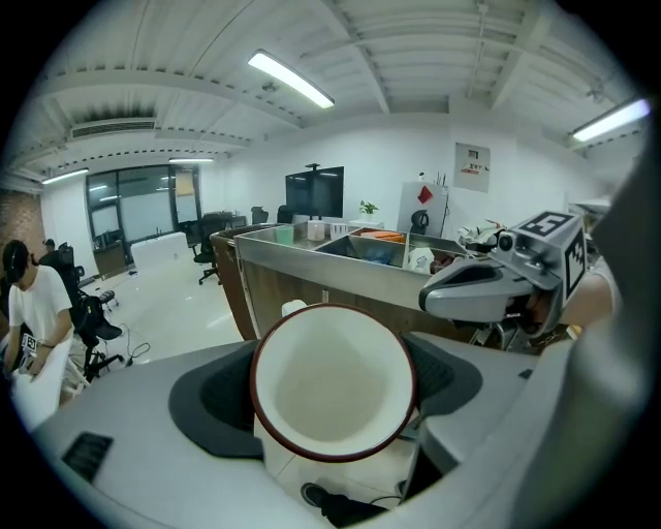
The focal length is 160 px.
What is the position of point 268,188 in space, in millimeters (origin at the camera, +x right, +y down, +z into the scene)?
(-1492, -1712, 3284)

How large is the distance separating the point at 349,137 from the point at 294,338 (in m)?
2.906

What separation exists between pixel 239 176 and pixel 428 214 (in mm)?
4670

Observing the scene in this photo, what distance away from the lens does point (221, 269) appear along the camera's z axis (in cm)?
66.6

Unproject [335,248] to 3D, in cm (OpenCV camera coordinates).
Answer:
(0.9, -4.0, 46.4)

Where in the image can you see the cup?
(334, 382)

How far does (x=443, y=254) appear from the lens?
0.432 meters

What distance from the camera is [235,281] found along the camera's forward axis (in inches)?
24.15

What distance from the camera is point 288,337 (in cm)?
8.8

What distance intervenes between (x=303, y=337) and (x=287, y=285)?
0.360 m

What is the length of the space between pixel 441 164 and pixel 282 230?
2200 mm

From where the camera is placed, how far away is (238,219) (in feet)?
12.759

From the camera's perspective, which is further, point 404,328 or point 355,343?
point 404,328

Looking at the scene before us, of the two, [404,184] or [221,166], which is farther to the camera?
[221,166]

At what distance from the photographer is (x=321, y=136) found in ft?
7.672

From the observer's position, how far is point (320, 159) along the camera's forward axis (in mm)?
2484

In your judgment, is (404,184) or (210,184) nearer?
(404,184)

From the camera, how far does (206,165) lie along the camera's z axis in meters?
3.371
